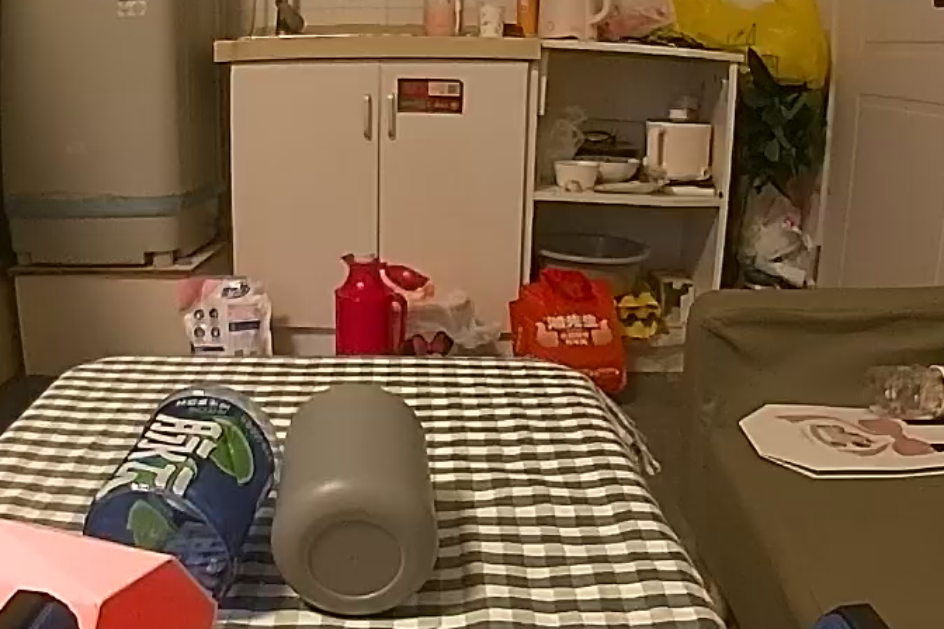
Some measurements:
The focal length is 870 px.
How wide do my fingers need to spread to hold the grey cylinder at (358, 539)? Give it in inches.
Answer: Close to 2.5 in.
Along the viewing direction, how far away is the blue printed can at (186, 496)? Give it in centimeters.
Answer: 32.5 cm from the camera.
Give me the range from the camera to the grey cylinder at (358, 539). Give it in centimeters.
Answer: Looks like 34.0 cm.
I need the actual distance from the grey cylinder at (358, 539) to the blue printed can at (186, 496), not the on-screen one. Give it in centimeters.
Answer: Just about 7.1 cm.
